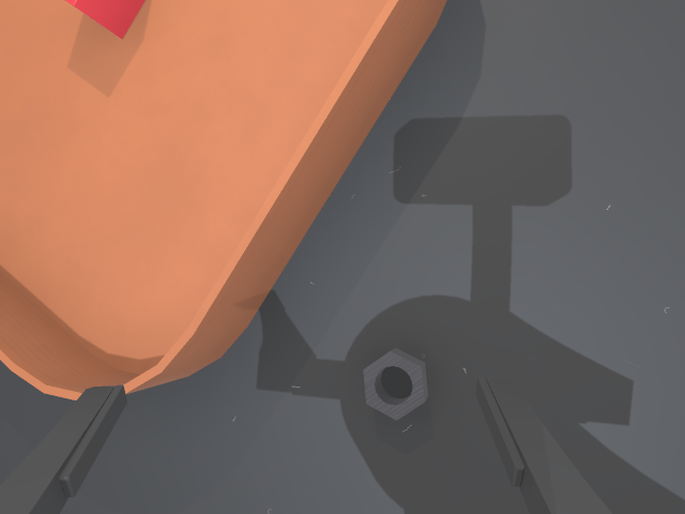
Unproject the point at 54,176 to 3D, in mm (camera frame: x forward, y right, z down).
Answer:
(286, -168, -47)

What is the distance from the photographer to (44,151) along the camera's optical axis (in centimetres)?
29.0

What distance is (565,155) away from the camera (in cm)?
21.2

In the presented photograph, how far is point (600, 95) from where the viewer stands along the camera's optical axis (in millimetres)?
210

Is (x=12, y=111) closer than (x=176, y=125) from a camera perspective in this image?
No

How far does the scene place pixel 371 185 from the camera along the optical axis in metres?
0.235

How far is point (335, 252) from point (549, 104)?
11.6cm

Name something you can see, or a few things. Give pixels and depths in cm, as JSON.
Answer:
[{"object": "tray", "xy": [173, 170], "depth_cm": 26.4}, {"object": "nut", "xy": [387, 401], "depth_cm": 21.7}]

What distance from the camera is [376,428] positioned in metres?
0.227

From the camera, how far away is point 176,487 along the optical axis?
0.254m

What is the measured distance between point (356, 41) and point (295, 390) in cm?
17.2

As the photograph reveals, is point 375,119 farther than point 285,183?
Yes

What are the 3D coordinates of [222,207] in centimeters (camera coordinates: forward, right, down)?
(25.4, -6.2, -2.6)

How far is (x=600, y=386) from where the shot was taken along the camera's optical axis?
0.203m

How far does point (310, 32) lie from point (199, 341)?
15.9 cm

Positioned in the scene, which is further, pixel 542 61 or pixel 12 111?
pixel 12 111

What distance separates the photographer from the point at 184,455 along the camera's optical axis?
254 millimetres

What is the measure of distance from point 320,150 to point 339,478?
150 millimetres
